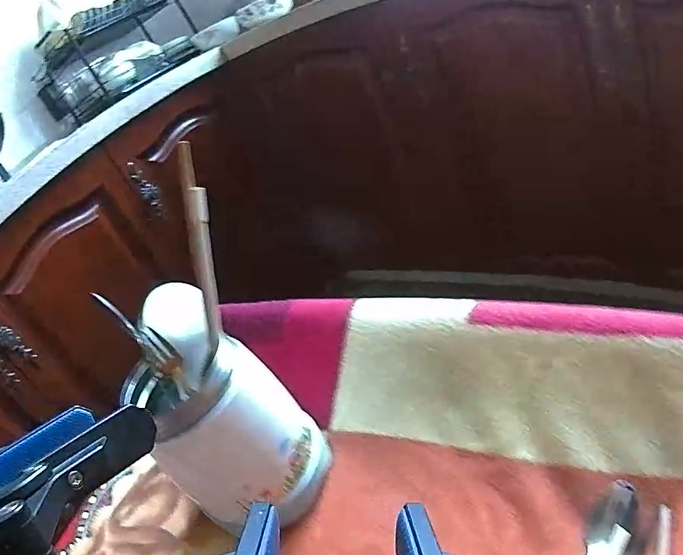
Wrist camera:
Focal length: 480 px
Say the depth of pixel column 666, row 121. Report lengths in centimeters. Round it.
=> Around 68 cm.
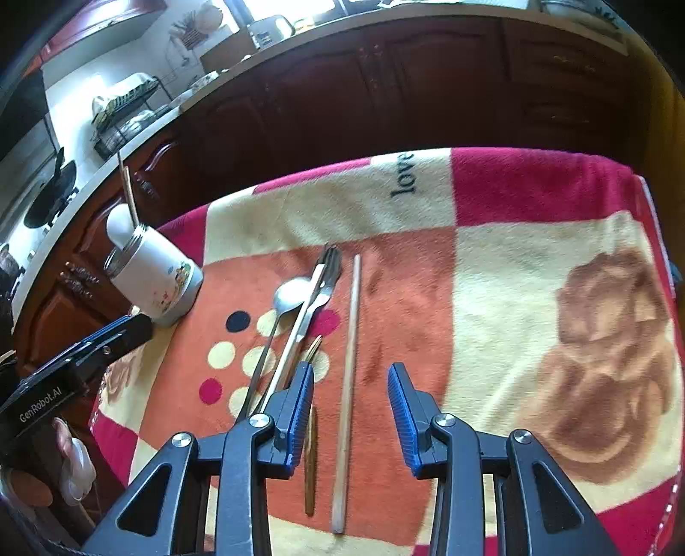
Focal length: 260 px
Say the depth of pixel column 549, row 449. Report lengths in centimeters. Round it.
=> Around 11 cm.
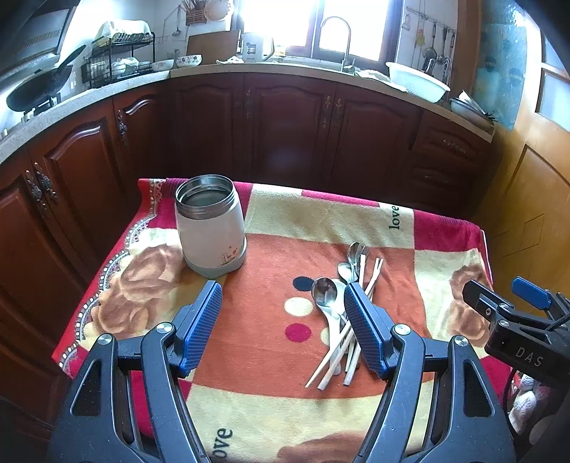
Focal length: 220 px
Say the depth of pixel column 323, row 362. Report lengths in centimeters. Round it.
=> Around 23 cm.
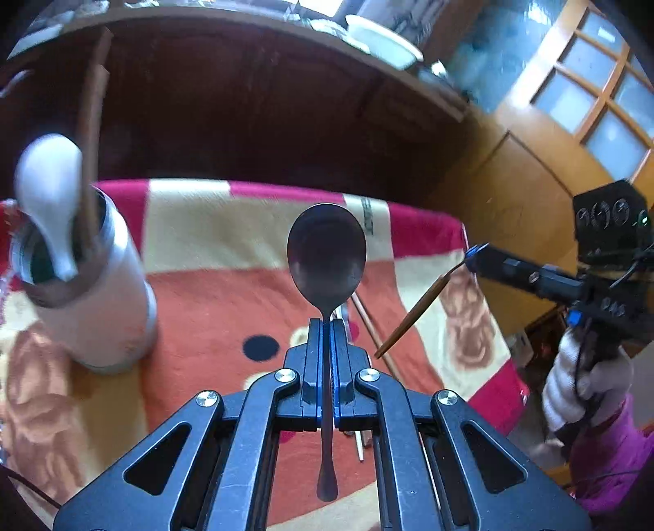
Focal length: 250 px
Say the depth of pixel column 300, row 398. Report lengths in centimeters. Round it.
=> Around 7 cm.
